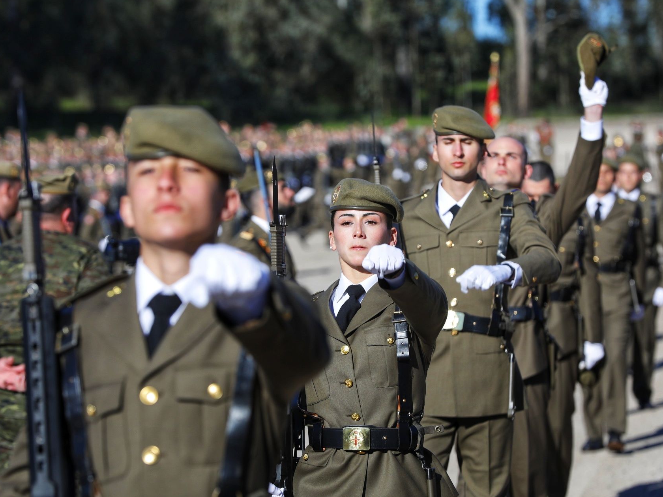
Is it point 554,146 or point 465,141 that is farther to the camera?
point 554,146

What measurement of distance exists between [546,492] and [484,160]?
2179mm

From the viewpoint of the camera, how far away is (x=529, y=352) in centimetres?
1195

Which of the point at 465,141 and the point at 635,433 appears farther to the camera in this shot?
the point at 635,433

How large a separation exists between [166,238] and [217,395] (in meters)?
0.42

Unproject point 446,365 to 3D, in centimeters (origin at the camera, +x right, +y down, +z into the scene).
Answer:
(58, 59, 1036)

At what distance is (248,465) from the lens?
5.05 meters

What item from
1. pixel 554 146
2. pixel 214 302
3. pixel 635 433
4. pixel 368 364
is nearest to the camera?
pixel 214 302

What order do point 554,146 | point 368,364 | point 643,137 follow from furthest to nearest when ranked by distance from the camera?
1. point 554,146
2. point 643,137
3. point 368,364

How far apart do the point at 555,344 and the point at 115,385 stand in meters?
7.75

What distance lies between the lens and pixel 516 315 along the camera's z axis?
1185 centimetres

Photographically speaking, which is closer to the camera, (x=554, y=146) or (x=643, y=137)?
(x=643, y=137)

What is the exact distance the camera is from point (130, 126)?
5241 millimetres

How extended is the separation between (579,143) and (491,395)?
154cm

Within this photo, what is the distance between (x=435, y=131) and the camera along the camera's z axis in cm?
1060

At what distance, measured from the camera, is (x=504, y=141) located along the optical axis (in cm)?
1273

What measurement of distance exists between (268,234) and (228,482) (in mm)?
9003

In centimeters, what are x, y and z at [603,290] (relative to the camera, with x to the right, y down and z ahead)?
(235, 36, 1783)

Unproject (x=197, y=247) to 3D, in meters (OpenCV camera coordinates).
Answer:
(-0.33, 0.00, 5.15)

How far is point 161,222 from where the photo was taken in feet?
16.3

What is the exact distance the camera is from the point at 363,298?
26.5ft

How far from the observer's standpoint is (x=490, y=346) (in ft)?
33.9

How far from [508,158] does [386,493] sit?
506cm
